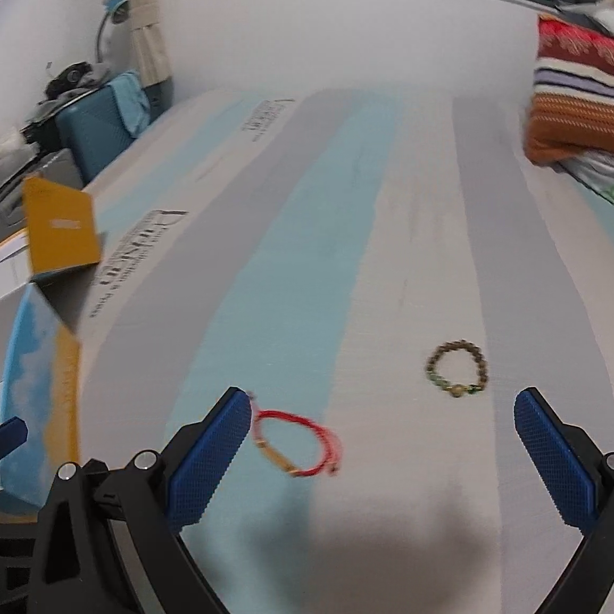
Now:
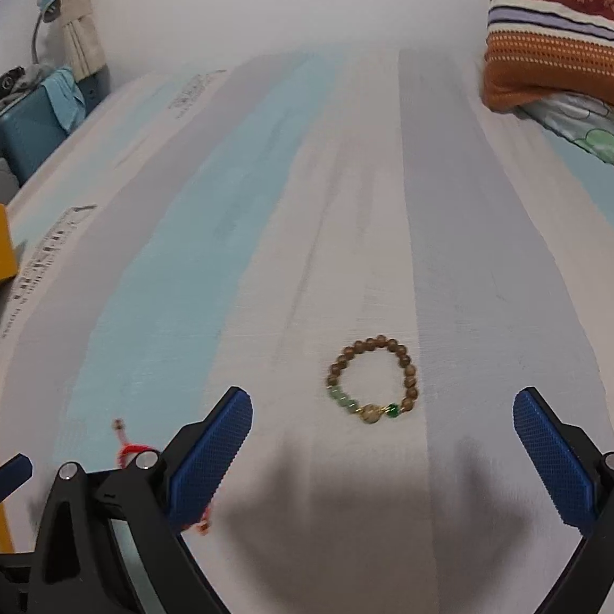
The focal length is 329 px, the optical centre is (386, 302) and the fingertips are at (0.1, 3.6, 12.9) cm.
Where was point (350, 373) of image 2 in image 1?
[442, 364]
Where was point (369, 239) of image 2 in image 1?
[447, 271]
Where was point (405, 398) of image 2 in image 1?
[479, 382]
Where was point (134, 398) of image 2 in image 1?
[265, 376]
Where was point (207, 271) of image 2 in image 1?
[319, 284]
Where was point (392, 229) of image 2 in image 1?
[463, 264]
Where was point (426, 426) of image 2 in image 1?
[493, 402]
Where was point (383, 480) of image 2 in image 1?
[463, 440]
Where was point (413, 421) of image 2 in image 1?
[485, 398]
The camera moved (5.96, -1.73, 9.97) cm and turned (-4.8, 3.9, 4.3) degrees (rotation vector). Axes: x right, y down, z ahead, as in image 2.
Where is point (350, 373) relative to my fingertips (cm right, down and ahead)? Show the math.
Same point in image 1: (442, 364)
Lens distortion: small
With the camera's turn undone = (442, 364) rotated by (4.8, -3.9, -4.3) degrees = (422, 332)
Disparity in x = 422 - 350 = 72 px
Pixels from centre = 422 - 386 = 36 px
Depth = (focal length · move right - pixels from centre · move ahead) / disparity = (329 · 5.96 - 36 · 9.97) / 72 = (1960.84 - 358.92) / 72 = 1601.92 / 72 = 22.2 cm
Right of the camera = (x - centre x) · depth / focal length = (350 - 386) · 22.2 / 329 = -2.4 cm
Down from the camera = (y - centre y) · depth / focal length = (373 - 302) · 22.2 / 329 = 4.8 cm
Offset = (right, down, depth) - fingertips = (-2.4, 4.8, 22.2) - (0.1, 3.6, 12.9) = (-2.5, 1.2, 9.3) cm
Between the fingers? no
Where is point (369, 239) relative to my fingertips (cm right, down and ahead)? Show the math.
Same point in image 1: (447, 271)
Lens distortion: small
With the camera's turn undone = (447, 271) rotated by (4.8, -3.9, -4.3) degrees = (421, 240)
Disparity in x = 421 - 369 = 52 px
Pixels from centre = 421 - 386 = 35 px
Depth = (focal length · move right - pixels from centre · move ahead) / disparity = (329 · 5.96 - 35 · 9.97) / 52 = (1960.84 - 348.95) / 52 = 1611.89 / 52 = 31.0 cm
Right of the camera = (x - centre x) · depth / focal length = (369 - 386) · 31.0 / 329 = -1.6 cm
Down from the camera = (y - centre y) · depth / focal length = (239 - 302) · 31.0 / 329 = -5.9 cm
Offset = (right, down, depth) - fingertips = (-1.6, -5.9, 31.0) - (0.1, 3.6, 12.9) = (-1.7, -9.5, 18.1) cm
Between the fingers? no
